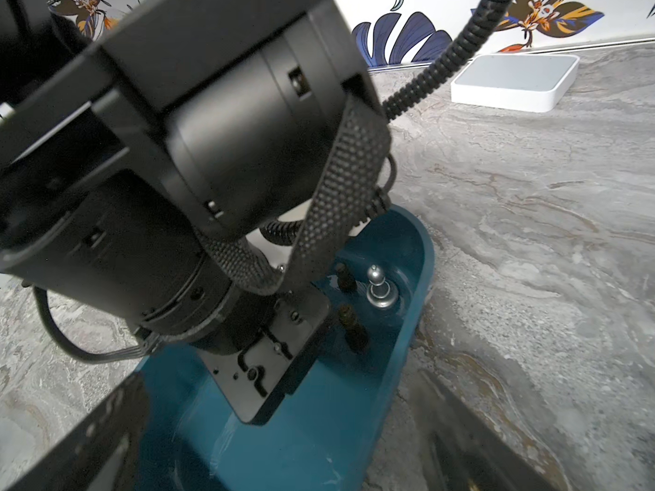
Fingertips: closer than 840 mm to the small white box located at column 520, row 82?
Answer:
Yes
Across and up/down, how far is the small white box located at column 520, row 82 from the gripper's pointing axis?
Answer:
260 mm right, 53 mm up
